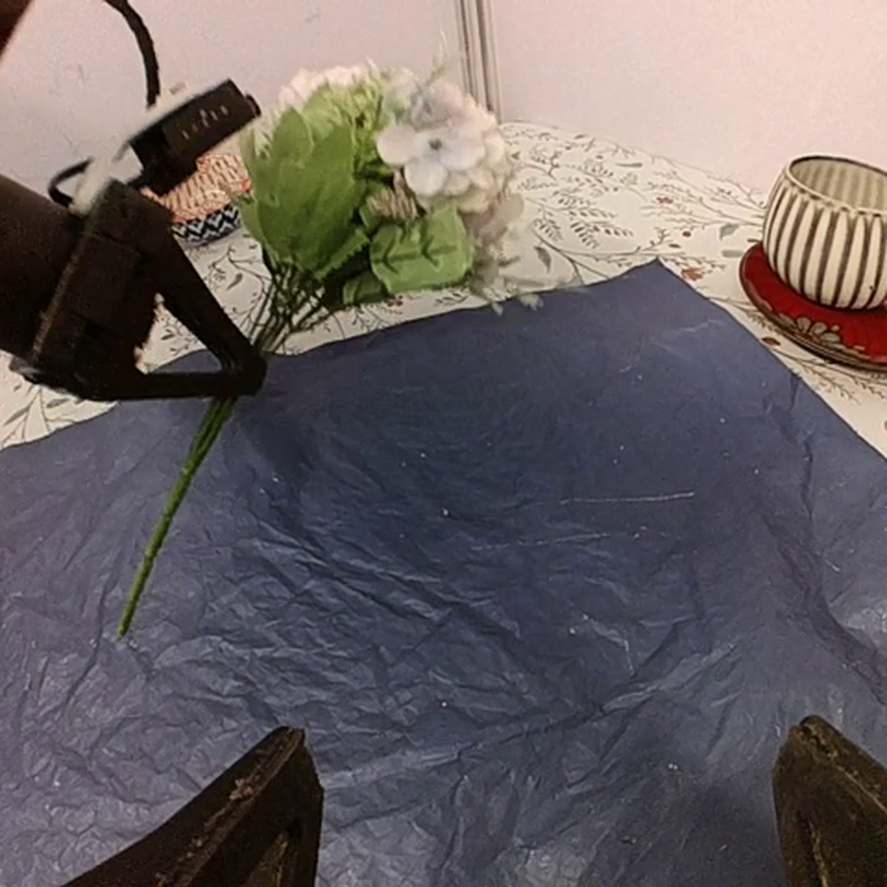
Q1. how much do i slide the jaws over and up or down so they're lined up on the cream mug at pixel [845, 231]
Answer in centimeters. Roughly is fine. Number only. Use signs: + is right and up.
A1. +17, +6

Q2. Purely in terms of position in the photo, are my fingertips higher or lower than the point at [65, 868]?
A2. higher

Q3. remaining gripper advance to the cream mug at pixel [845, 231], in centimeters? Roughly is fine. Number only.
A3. 26

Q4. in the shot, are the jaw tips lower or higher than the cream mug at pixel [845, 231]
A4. lower

